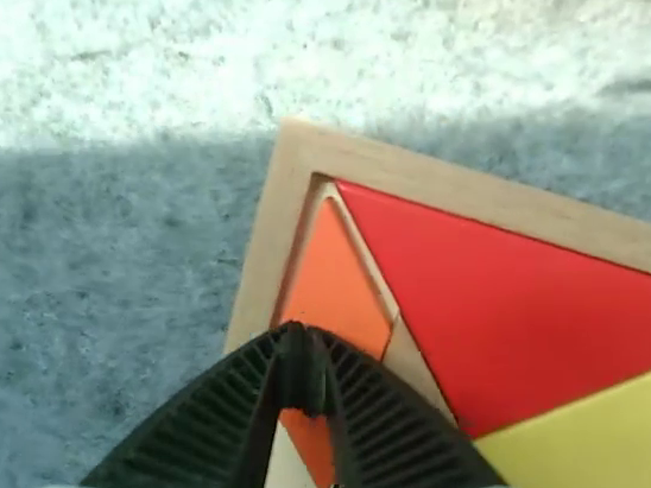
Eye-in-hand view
Relative to the camera, the spot at pixel (337, 357) sits at a depth of 11.4 centimeters.
The image puts the spot at pixel (573, 191) at a depth of 11.6 centimeters.
Straight-line distance, the spot at pixel (345, 273) to the spot at pixel (573, 191): 5.3 centimeters.
Seen from the camera, of the spot at pixel (95, 483) and the spot at pixel (552, 25) the further one is the spot at pixel (552, 25).
